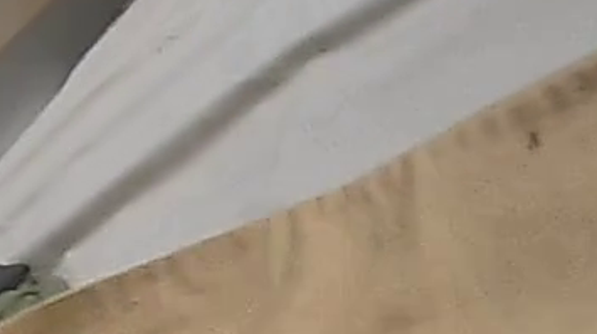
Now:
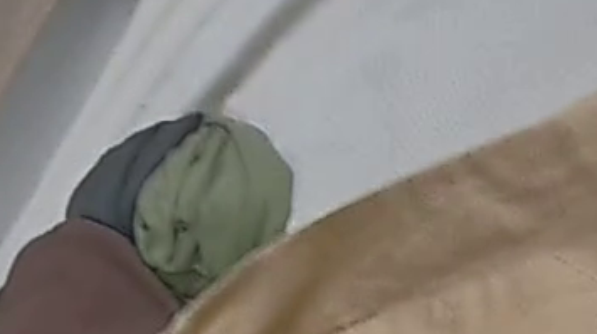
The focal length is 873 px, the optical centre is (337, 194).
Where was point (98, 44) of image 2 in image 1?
out of view
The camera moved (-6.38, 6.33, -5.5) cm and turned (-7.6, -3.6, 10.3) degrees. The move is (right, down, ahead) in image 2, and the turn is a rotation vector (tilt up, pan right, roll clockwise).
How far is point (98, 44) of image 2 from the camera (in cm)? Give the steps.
Same point in image 1: out of view, so can't triangulate
Depth by eye ≈ 119.0 cm
